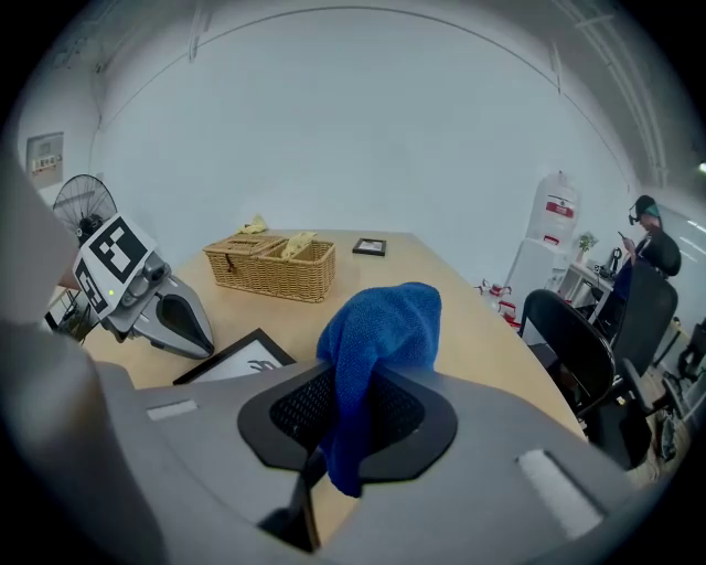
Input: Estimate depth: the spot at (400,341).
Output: About 9.8 centimetres from the camera.
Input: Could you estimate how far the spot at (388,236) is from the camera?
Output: Approximately 80.1 centimetres.
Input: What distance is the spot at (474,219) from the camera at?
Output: Approximately 83.7 centimetres.
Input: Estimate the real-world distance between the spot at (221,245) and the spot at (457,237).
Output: Around 110.8 centimetres, point to point.
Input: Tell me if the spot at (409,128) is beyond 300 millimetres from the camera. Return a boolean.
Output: true
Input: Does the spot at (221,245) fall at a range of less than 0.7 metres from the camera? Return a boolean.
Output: true
